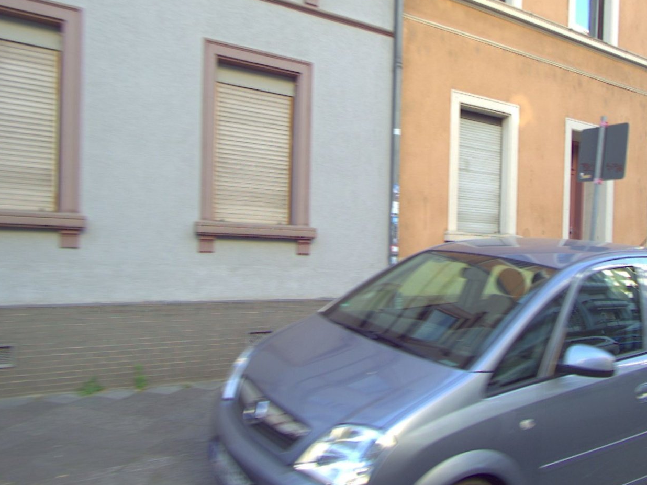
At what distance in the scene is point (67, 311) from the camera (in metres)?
4.89

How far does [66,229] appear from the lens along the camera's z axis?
16.4 ft

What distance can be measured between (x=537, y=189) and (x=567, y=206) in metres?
1.69

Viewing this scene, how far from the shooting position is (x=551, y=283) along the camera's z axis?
8.53ft

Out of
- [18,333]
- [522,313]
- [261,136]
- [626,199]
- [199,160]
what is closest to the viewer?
[522,313]

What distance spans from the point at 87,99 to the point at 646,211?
9.69 m

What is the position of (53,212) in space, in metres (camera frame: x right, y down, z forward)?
(-2.47, -0.26, 4.88)

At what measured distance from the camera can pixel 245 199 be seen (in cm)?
605

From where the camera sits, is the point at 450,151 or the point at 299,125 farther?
the point at 450,151

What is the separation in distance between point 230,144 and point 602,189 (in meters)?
6.78

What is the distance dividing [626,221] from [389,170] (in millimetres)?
5506

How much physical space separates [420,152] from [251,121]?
2.41 m

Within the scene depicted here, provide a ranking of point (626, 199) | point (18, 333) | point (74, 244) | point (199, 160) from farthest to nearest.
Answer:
1. point (626, 199)
2. point (199, 160)
3. point (74, 244)
4. point (18, 333)

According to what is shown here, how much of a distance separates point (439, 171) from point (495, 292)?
3660mm

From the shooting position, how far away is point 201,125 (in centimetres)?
566

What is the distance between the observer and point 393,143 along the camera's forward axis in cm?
668

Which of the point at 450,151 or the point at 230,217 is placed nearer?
the point at 230,217

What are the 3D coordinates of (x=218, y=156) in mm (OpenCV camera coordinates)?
(-1166, -923, 5886)

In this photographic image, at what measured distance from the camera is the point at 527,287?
2.54 m

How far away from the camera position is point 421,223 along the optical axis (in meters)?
7.04

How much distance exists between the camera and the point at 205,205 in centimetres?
567

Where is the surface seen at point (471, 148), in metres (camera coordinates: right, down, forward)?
(2.25, -1.37, 7.75)
